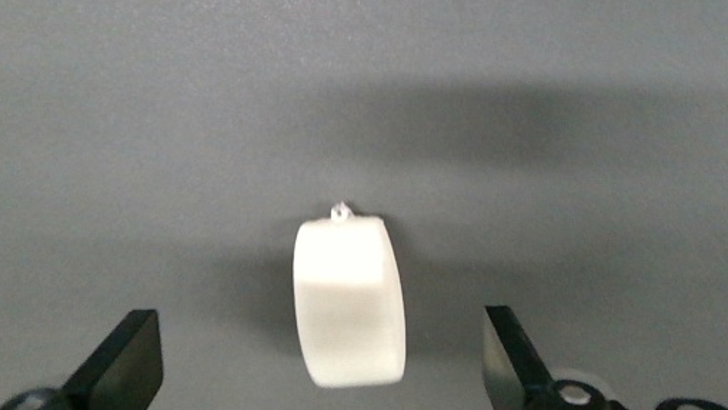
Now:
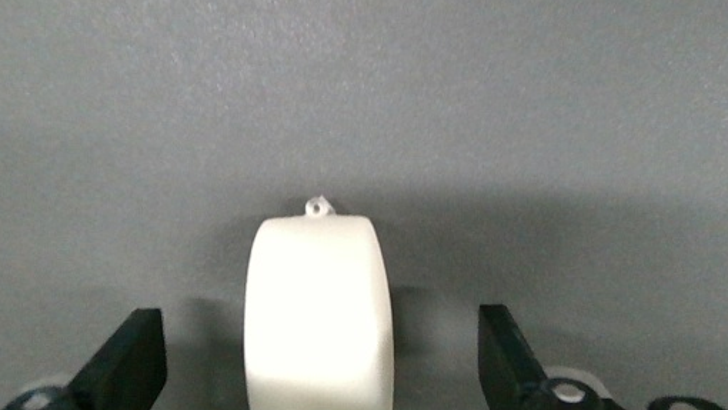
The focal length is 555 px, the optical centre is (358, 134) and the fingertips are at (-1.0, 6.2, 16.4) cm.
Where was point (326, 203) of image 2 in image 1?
[346, 208]
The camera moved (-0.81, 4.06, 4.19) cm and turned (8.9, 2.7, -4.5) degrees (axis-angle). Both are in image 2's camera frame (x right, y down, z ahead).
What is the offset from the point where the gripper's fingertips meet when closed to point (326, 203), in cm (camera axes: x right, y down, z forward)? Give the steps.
In image 1: (346, 208)
Lens distortion: small
Without the rotation = (346, 208) rotated by (-8.9, -2.7, 4.5) degrees = (309, 296)
Disparity in y = 296 - 203 = 93 px
Pixels from centre = 296 - 134 = 162 px
Depth = (focal length * move down - pixels from centre * move ahead) / disparity = (555 * 4.06 - 162 * 4.19) / 93 = (2253.3 - 678.78) / 93 = 1574.52 / 93 = 16.9 cm
Right of the camera = (x - centre x) * depth / focal length = (326 - 358) * 16.9 / 555 = -1.0 cm
Down from the camera = (y - centre y) * depth / focal length = (203 - 134) * 16.9 / 555 = 2.1 cm
From the fingertips = (right, down, depth) - fingertips = (-1.0, 2.1, 16.9) - (-1.0, 6.2, 16.4) = (0.0, -4.1, 0.5) cm
Between the fingers? no
